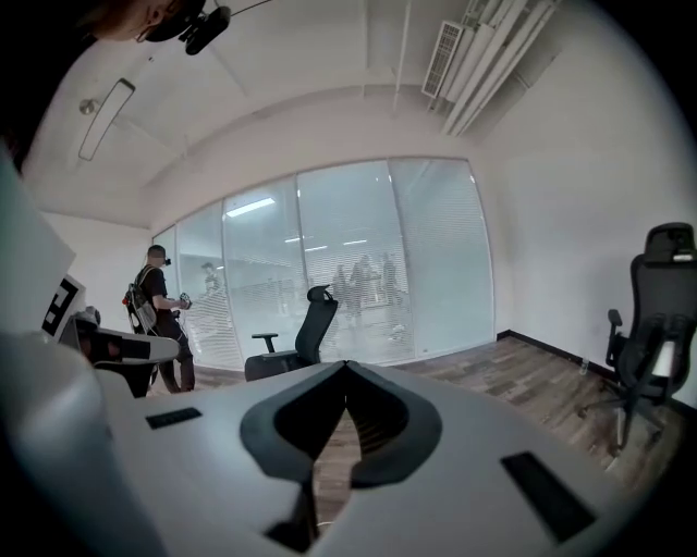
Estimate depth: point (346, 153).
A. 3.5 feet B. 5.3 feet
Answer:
B.
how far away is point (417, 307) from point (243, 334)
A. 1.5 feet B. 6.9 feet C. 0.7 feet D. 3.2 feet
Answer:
B.
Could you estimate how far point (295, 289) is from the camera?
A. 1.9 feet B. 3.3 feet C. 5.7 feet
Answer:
C.
